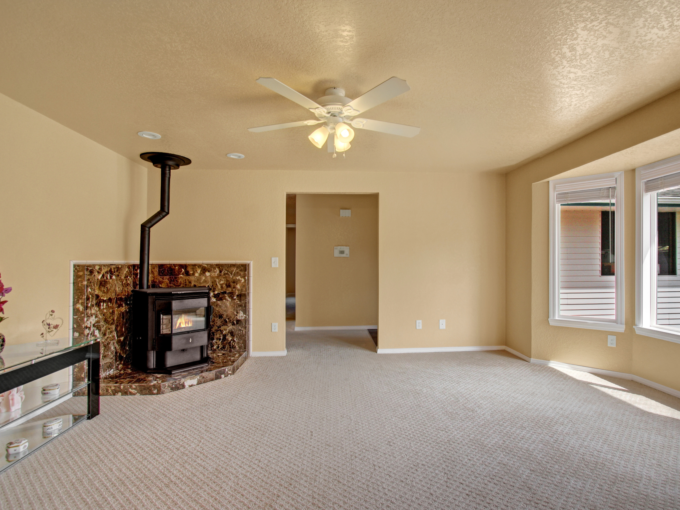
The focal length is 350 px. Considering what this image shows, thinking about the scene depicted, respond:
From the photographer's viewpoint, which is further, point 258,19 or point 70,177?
point 70,177

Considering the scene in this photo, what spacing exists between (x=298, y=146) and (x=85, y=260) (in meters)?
2.35

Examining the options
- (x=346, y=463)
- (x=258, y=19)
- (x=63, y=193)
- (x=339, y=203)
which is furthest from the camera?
(x=339, y=203)

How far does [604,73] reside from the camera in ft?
6.97

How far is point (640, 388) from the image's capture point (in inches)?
128

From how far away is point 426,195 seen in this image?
15.4 feet

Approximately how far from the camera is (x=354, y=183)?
4.64 m

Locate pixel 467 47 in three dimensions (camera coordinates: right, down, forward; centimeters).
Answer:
(71, -114, 189)

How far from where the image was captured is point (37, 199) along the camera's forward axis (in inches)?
113

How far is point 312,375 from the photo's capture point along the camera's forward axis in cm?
374

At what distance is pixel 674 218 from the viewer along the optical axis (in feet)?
10.5

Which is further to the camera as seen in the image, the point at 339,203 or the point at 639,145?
the point at 339,203

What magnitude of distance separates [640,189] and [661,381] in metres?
1.85

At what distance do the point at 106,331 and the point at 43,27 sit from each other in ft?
9.04

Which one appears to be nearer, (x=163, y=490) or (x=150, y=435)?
(x=163, y=490)

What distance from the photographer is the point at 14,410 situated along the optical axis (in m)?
2.36

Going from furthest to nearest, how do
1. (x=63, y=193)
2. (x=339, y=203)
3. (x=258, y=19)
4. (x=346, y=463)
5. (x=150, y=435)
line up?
(x=339, y=203)
(x=63, y=193)
(x=150, y=435)
(x=346, y=463)
(x=258, y=19)

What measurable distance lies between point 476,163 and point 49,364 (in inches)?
177

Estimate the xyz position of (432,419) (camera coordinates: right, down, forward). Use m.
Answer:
(0.72, 1.28, 2.67)

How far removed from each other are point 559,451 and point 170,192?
4589 millimetres

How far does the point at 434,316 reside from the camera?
4675mm

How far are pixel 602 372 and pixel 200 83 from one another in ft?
15.3

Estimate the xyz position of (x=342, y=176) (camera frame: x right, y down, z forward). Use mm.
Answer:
(35, -1050, 4630)
